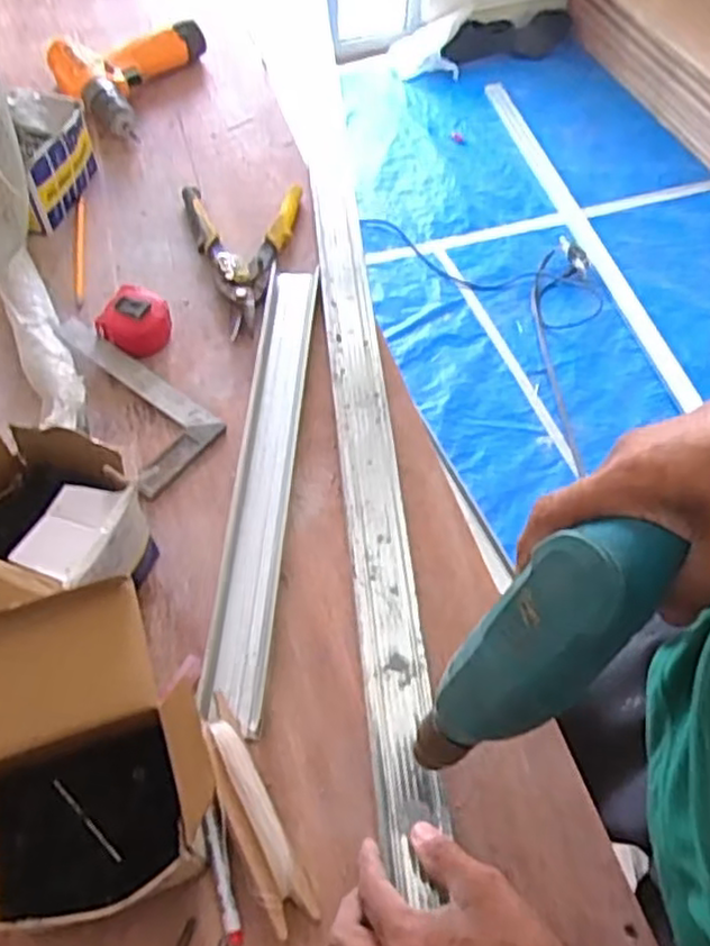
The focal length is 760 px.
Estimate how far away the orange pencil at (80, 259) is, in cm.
83.4
